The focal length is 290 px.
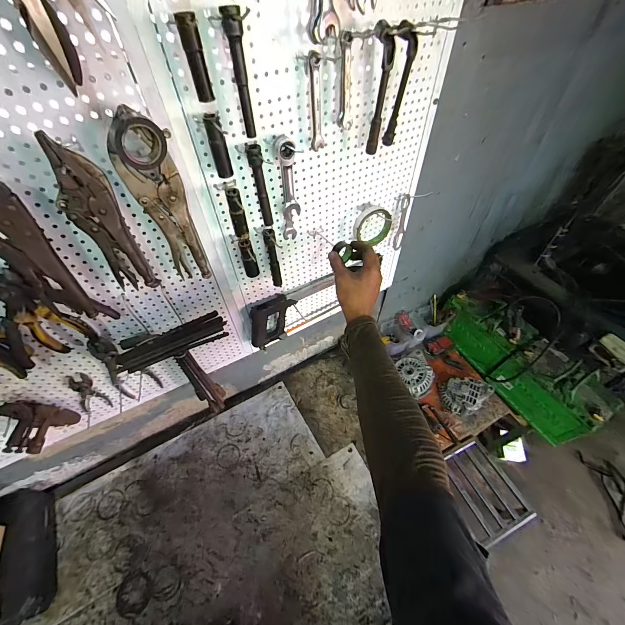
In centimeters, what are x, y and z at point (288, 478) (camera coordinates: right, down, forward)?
(-7.2, 49.2, 87.2)

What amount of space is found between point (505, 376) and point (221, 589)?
1148 mm

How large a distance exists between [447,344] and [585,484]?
982 millimetres

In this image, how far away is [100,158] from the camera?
14.99 inches

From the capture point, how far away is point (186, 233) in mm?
464

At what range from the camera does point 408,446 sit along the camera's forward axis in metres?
0.34

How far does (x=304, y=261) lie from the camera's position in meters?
0.69

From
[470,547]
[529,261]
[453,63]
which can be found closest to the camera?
[470,547]

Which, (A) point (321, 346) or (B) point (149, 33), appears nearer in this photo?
(B) point (149, 33)

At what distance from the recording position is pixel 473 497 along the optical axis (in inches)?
45.54

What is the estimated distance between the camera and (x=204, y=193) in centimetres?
47.8

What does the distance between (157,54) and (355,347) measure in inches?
17.63

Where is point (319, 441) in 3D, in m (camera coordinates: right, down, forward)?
(0.022, 0.412, 0.940)

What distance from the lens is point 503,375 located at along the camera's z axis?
1.15 m

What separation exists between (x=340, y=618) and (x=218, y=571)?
12.45 inches

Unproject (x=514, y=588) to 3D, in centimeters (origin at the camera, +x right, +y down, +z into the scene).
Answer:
(78.3, 106.8, 113.9)

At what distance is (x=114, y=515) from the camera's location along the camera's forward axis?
0.84 meters

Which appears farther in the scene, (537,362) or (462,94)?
(537,362)

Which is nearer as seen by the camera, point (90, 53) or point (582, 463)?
point (90, 53)

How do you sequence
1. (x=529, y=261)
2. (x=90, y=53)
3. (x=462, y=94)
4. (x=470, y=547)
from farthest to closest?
(x=529, y=261), (x=462, y=94), (x=90, y=53), (x=470, y=547)

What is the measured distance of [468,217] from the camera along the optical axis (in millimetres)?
971

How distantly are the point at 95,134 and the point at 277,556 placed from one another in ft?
3.15

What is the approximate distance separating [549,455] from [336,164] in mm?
1708
